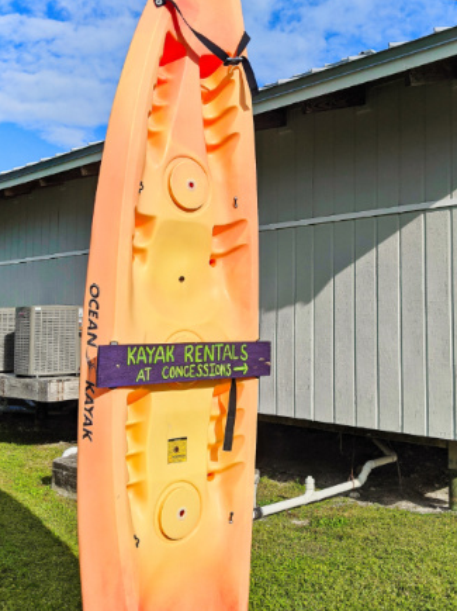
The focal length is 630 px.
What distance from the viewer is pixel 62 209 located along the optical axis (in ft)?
36.1

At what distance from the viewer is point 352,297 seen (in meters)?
6.85

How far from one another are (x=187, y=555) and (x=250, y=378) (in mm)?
938

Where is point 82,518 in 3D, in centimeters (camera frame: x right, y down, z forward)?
(-62, 90, 277)

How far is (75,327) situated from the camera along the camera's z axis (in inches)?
359

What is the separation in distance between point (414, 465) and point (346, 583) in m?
3.95

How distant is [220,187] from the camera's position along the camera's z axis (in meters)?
3.52

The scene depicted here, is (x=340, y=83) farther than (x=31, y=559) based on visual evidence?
Yes

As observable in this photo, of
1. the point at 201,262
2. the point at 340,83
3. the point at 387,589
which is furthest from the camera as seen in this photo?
the point at 340,83

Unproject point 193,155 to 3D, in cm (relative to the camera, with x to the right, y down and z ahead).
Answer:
(-19, -79, 334)

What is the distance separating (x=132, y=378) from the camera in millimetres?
2816

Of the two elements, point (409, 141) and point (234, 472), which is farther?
point (409, 141)

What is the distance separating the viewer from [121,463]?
9.19 feet

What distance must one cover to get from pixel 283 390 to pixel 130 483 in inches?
183

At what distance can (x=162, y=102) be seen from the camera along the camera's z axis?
324 centimetres

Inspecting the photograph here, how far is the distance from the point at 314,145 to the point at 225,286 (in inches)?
166

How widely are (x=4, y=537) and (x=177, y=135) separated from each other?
3588 millimetres

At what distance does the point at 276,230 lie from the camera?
25.0 feet

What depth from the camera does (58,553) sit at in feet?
16.0

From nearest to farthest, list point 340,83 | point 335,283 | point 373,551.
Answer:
1. point 373,551
2. point 340,83
3. point 335,283

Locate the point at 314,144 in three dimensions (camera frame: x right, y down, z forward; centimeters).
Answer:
(99, -187, 724)

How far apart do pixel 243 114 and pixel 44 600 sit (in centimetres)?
318

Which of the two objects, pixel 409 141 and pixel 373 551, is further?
pixel 409 141
